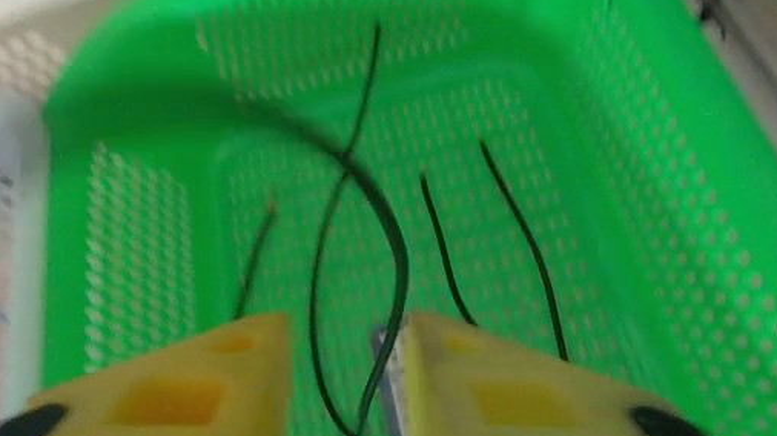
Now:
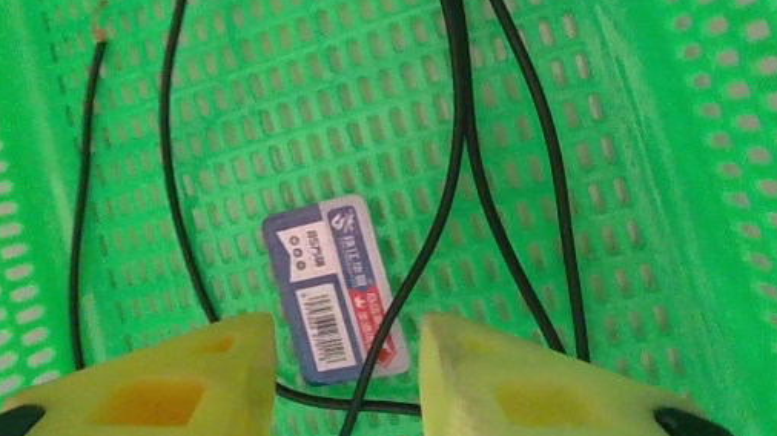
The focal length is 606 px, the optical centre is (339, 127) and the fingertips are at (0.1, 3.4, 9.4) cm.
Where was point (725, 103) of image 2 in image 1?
[661, 269]
